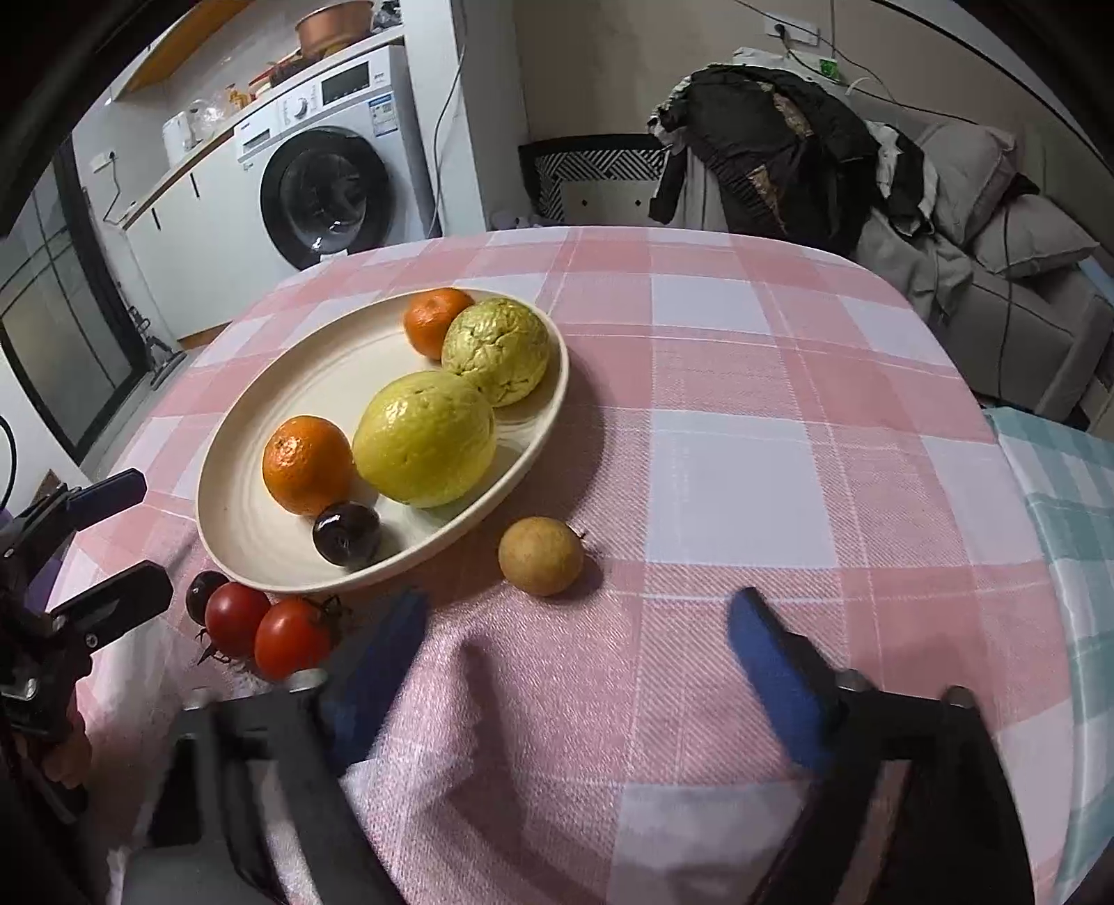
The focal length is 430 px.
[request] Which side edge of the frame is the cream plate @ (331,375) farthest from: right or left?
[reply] Right
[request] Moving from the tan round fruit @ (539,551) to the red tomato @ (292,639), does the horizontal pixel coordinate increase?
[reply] No
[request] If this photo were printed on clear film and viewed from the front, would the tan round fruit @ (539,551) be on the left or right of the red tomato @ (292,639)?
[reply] Right
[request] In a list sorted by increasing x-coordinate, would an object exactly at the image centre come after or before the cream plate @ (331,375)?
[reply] After
